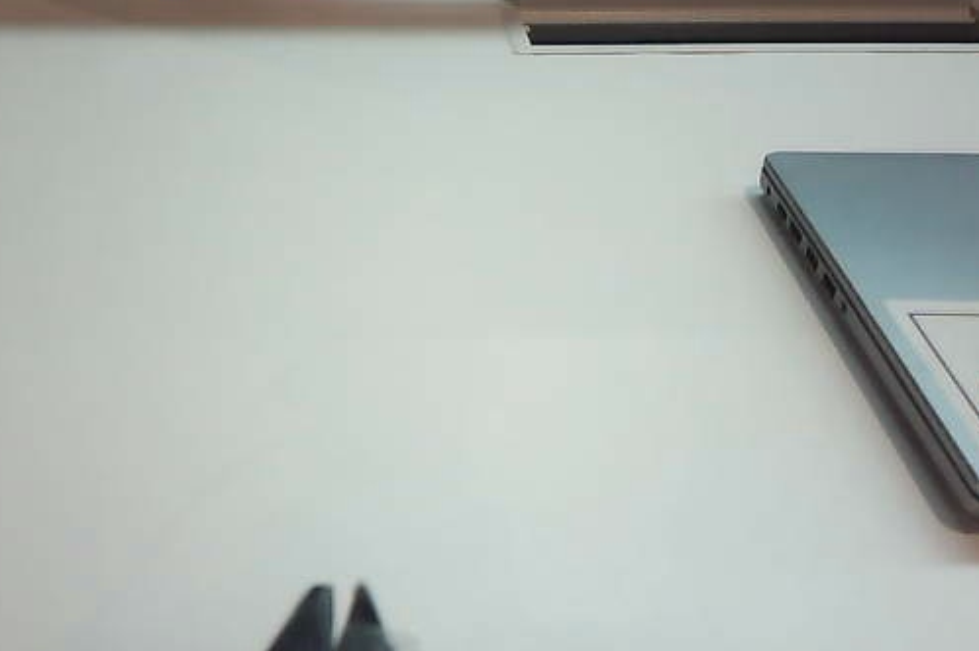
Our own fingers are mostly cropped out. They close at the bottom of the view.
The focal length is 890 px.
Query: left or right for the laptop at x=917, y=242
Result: Right
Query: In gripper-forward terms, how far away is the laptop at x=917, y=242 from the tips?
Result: 28 cm
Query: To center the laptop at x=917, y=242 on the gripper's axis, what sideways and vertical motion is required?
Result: 22 cm to the right / 10 cm down
